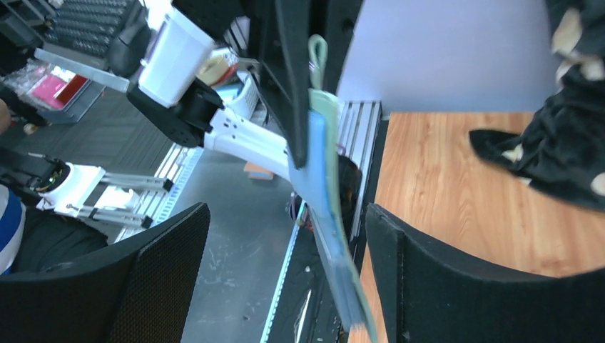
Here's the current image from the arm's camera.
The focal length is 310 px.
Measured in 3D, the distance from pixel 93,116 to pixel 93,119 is 3 inches.
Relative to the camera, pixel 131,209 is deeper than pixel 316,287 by 10 inches.
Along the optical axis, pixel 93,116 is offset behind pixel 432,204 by 93 inches.
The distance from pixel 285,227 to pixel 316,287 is 6 inches.
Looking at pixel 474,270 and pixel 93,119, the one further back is pixel 93,119.
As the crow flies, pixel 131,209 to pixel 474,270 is 35 inches.
